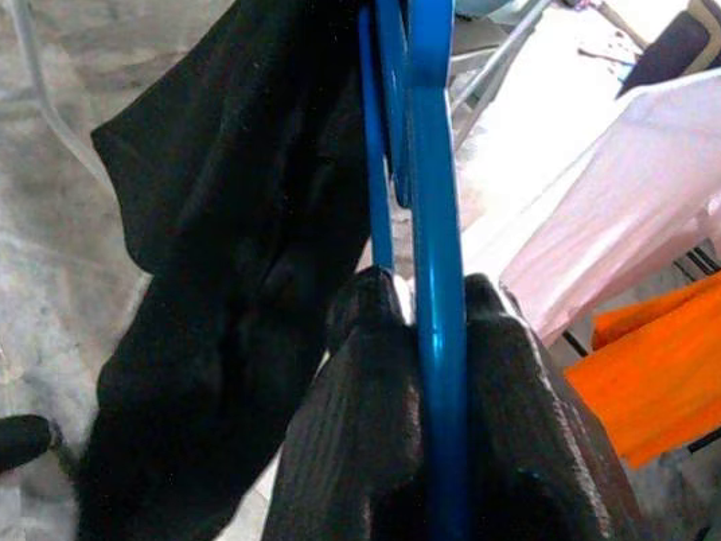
Q: What distance separates pixel (564,261) from the blue bar near (435,294)? Roughly is fine.
A: My estimate is 68 centimetres.
Q: What is the depth value of pixel (30,532)? Roughly is fine.
A: It's 67 centimetres away.
Q: How far is pixel (30,532) located from pixel (667,183)? Roughly is fine.
A: roughly 88 centimetres
